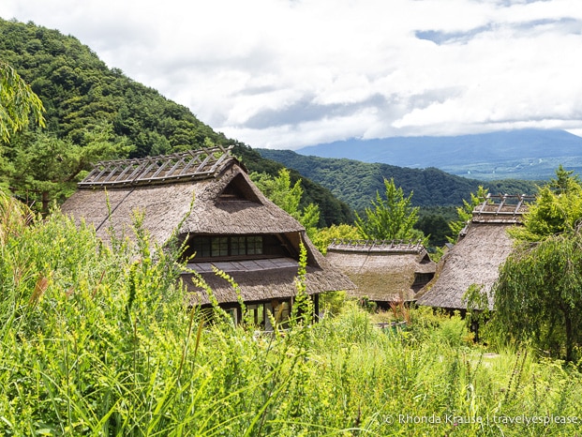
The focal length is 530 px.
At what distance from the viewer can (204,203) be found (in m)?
15.3

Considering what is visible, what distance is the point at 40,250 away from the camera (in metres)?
4.24

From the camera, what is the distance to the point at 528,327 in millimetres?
11256

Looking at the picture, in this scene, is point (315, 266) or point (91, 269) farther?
point (315, 266)

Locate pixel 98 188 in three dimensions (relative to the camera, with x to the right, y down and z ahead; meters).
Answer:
(-7.37, -1.13, 20.23)

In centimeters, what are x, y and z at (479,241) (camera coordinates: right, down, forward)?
(779, 95, 2196)

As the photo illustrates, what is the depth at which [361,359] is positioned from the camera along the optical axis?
403 centimetres

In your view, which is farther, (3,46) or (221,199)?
(3,46)

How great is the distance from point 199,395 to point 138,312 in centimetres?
63

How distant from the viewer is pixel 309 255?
17.1 meters

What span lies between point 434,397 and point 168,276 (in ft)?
6.05

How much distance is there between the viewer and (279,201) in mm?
32058

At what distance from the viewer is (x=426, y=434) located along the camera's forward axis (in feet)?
8.86

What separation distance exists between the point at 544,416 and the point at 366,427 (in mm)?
1725

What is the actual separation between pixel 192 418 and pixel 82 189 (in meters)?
21.1

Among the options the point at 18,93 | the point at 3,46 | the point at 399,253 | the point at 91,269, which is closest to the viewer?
the point at 91,269

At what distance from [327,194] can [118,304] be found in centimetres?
5205

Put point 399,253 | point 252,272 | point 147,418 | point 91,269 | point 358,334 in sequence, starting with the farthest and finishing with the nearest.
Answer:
1. point 399,253
2. point 252,272
3. point 358,334
4. point 91,269
5. point 147,418

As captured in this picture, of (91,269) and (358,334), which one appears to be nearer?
(91,269)

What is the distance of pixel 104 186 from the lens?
19906 mm

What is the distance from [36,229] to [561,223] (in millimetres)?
15069

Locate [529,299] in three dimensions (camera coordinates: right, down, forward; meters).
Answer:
(4.96, 1.69, 11.07)

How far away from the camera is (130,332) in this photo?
2.09m
